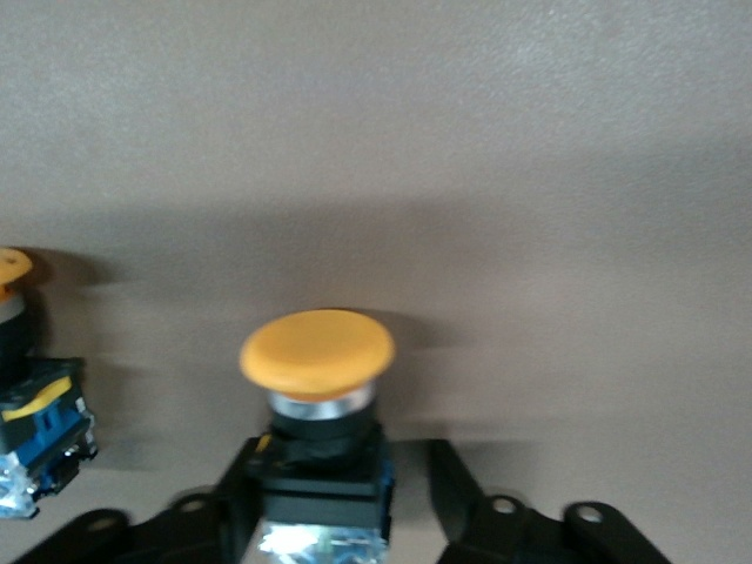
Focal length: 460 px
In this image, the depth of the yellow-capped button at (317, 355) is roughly 11 centimeters.
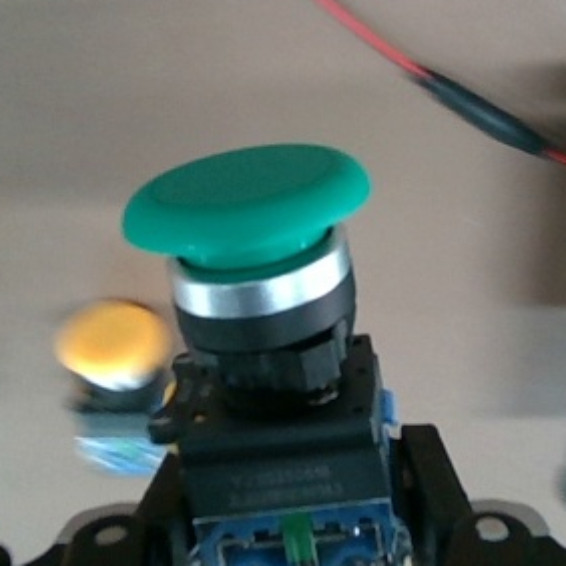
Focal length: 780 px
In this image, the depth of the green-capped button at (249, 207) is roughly 11 centimeters.
